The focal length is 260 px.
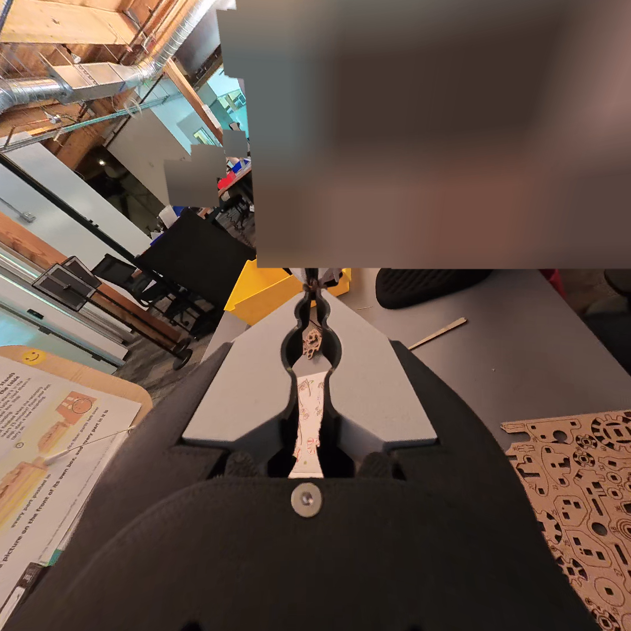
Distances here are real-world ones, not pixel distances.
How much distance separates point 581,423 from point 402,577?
297 millimetres

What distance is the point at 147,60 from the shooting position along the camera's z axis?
15.183ft

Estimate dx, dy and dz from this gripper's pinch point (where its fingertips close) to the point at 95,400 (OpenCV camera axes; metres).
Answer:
(-0.337, 0.145, 0.253)

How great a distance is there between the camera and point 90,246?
450.1 centimetres

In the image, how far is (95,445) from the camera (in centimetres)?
37.7

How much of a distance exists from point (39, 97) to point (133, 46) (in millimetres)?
2419

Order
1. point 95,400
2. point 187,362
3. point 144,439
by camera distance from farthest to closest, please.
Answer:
point 187,362, point 95,400, point 144,439

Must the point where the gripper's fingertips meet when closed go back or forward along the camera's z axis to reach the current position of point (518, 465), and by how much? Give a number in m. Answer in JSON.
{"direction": "forward", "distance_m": 0.086}

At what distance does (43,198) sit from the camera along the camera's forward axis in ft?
13.687

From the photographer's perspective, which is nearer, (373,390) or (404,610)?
(404,610)

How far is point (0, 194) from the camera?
12.336 feet

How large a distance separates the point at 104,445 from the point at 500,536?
49.6cm

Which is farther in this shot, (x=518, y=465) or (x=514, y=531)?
(x=518, y=465)

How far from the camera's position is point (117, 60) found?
450.0 centimetres

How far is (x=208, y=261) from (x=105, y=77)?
502.5cm

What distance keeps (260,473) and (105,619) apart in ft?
0.130

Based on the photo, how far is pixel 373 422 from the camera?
0.068 metres

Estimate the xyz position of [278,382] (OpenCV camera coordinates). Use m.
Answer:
(-0.011, 0.020, 0.080)

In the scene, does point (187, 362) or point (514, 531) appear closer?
point (514, 531)

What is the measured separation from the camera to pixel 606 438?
219 mm

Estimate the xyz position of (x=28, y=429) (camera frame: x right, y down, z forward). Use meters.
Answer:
(-0.379, 0.150, 0.349)

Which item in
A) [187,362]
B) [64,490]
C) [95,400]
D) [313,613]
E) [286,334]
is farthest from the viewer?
[187,362]

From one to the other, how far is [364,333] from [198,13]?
21.769 feet

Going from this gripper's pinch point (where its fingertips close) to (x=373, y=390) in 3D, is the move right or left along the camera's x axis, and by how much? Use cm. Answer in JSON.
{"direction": "right", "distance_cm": 1.7}

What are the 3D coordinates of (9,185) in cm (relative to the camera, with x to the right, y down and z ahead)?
(-447.7, -190.3, 387.5)

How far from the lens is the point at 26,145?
4225mm

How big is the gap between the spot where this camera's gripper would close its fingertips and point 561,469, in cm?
26.1
